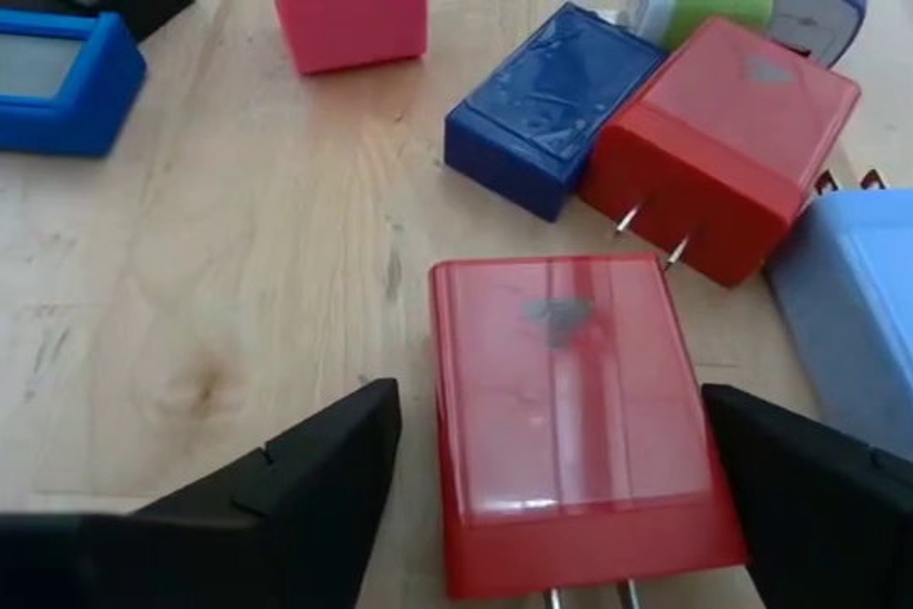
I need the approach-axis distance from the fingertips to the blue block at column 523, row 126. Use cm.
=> 4.3 cm
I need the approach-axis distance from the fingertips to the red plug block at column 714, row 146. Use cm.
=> 2.8 cm
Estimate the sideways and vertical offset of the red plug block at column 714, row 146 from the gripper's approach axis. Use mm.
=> Right 38 mm, up 47 mm
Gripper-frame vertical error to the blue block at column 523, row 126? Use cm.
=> Up 5.0 cm
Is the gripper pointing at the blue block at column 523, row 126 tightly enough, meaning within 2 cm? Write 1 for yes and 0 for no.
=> 0
